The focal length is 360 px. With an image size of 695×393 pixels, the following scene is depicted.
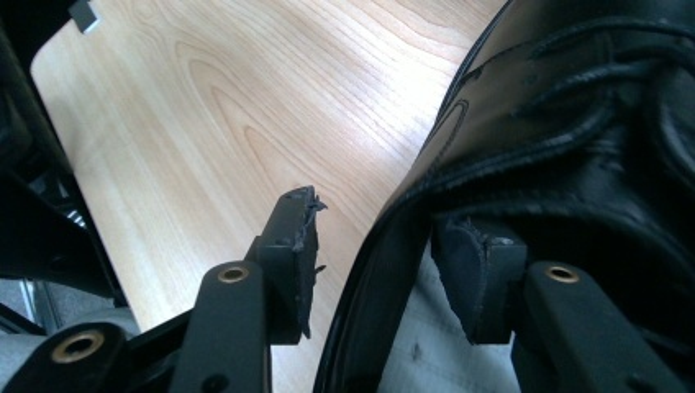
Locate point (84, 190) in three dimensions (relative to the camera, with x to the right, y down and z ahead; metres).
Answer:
(-0.197, -0.004, 0.265)

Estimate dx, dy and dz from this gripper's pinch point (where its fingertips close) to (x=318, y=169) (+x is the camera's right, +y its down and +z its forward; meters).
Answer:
(-0.025, -0.022, 0.095)

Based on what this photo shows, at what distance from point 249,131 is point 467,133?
17.5 centimetres

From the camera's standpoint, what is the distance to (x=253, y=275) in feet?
0.231

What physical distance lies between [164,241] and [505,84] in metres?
0.214

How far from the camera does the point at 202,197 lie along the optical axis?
227mm

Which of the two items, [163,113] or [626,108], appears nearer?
[626,108]

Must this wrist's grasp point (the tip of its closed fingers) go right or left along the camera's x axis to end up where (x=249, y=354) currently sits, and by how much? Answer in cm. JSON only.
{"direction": "left", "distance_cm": 2.3}

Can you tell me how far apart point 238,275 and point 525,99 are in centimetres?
7.4

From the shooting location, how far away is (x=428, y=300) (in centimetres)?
16.3

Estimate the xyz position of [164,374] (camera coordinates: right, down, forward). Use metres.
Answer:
(-0.031, 0.030, 0.060)

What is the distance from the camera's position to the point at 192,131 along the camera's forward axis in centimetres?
24.8

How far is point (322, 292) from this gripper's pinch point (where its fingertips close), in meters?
0.085

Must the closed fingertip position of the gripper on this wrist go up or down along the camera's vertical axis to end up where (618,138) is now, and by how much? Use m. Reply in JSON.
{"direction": "up", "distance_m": 0.018}

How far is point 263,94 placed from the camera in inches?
9.40

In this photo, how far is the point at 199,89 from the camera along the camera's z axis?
260mm

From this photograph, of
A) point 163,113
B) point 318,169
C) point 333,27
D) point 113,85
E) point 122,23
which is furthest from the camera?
point 122,23

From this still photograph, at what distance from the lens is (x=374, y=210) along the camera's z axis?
7.42 inches

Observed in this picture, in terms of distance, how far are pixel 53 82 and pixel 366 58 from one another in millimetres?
299

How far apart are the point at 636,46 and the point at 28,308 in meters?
1.623

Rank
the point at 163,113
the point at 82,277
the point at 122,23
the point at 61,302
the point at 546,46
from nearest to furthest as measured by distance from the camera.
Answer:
the point at 546,46 < the point at 163,113 < the point at 122,23 < the point at 82,277 < the point at 61,302

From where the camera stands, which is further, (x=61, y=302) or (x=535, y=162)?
(x=61, y=302)

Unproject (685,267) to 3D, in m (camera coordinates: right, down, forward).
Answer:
(0.064, 0.014, 0.067)

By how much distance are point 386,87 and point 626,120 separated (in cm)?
15.1

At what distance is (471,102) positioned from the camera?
3.77 inches

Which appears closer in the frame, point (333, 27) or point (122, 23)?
point (333, 27)

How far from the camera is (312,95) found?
0.739 feet
